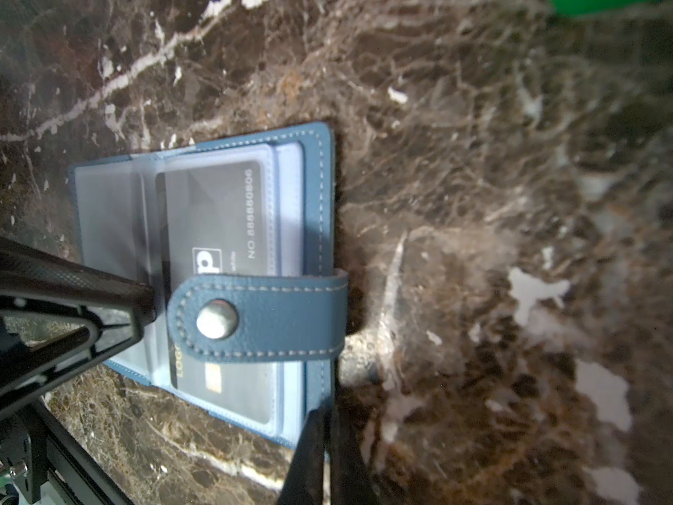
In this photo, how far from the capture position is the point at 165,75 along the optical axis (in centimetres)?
12.0

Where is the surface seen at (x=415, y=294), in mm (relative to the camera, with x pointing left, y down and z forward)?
(-22, 11, 81)

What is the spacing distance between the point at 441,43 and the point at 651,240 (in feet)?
0.202

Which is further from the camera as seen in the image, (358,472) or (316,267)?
(316,267)

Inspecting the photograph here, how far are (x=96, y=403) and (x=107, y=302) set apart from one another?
13.2cm

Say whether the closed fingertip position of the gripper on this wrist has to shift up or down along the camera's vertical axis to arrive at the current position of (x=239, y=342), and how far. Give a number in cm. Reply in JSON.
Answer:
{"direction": "up", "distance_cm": 3.3}

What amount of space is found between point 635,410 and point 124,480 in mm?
242

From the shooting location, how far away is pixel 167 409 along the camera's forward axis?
13.8 centimetres

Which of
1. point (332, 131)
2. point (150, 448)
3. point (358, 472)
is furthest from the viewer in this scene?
point (150, 448)

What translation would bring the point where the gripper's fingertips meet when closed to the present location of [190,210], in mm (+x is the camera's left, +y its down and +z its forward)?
(50, -68, 12)

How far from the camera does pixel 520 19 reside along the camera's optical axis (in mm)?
67

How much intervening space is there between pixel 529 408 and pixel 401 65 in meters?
0.089

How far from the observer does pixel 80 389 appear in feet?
0.594

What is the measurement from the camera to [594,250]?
64 millimetres

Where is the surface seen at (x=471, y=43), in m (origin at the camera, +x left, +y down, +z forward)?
(-0.032, -0.047, 0.071)

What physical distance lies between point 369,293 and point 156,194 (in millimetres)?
92

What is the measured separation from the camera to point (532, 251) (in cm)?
6.8

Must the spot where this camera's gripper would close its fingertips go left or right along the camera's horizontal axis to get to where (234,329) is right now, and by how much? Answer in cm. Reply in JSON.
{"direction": "left", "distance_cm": 2.0}

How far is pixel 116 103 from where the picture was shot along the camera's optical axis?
136 mm

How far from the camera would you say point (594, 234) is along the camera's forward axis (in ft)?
0.208

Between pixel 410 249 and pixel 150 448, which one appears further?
pixel 150 448

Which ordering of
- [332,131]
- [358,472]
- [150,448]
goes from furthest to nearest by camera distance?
[150,448] > [332,131] > [358,472]

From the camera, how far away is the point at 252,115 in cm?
10.1

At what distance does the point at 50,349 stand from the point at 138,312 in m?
0.033

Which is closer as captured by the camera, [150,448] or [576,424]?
[576,424]

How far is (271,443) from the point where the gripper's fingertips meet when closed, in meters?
0.032

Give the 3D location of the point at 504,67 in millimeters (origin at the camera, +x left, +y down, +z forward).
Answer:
(-39, -40, 69)
